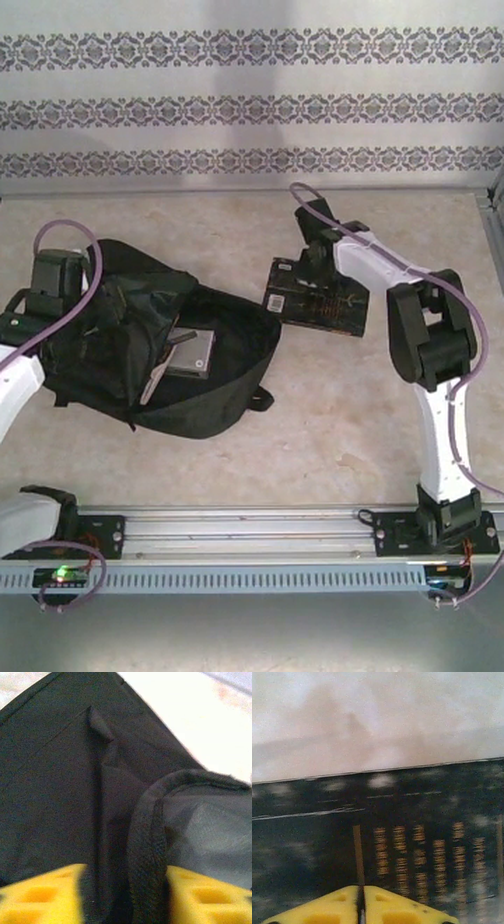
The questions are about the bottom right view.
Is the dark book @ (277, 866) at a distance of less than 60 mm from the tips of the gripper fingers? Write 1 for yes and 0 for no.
1
